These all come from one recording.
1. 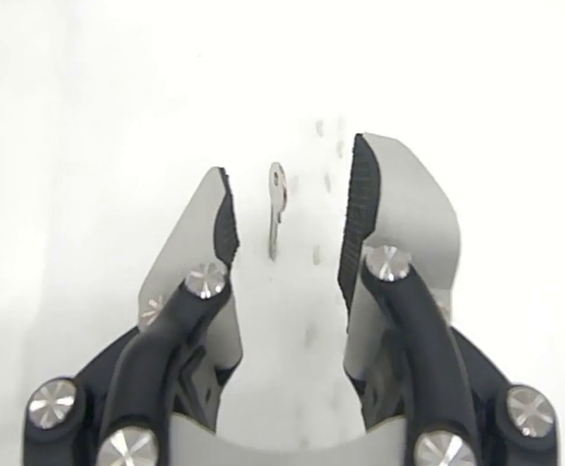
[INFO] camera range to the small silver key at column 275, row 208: 16.6 cm.
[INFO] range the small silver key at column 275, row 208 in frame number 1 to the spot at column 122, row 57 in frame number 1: 9.3 cm.
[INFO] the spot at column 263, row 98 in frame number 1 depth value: 17.6 cm.
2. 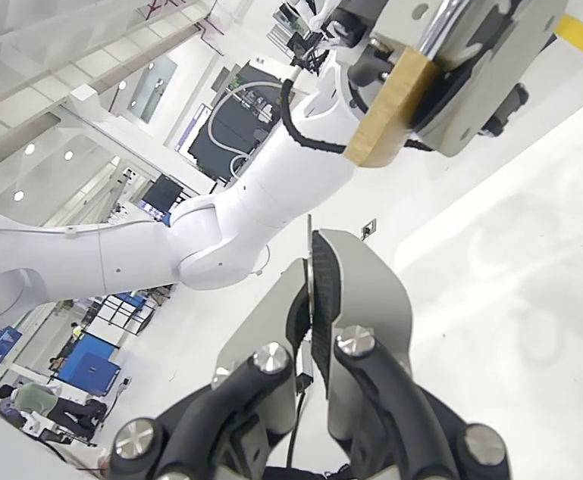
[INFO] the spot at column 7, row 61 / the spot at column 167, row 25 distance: 261.9 cm.
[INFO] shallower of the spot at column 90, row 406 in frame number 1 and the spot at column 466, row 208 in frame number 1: The spot at column 90, row 406 in frame number 1.
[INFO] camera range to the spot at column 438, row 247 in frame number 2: 49.3 cm.
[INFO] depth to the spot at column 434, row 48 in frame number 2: 15.9 cm.
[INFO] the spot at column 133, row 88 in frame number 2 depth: 573.2 cm.
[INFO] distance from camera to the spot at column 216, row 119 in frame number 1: 17.1 cm.
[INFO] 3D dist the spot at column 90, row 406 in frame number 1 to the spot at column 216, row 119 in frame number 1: 12.2 cm.
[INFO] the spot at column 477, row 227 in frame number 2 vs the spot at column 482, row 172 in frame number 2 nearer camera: The spot at column 477, row 227 in frame number 2.
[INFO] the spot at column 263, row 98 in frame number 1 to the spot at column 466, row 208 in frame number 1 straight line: 9.6 cm.
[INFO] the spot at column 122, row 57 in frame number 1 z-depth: 17.2 cm.
